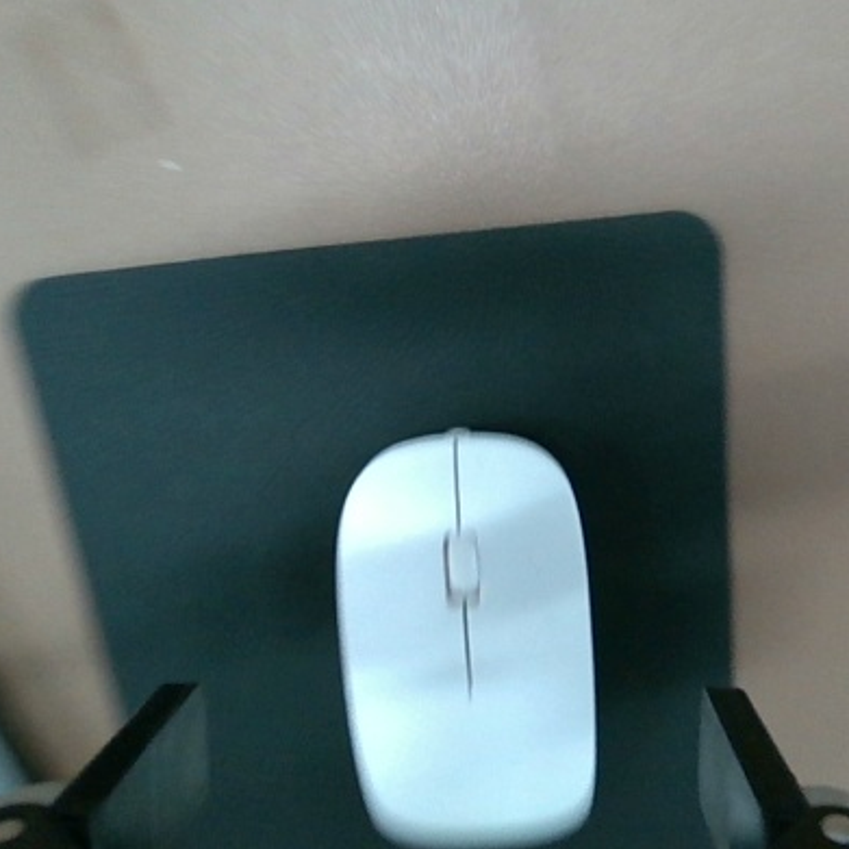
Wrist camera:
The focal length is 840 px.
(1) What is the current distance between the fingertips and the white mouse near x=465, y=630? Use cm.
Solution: It's 2.9 cm.
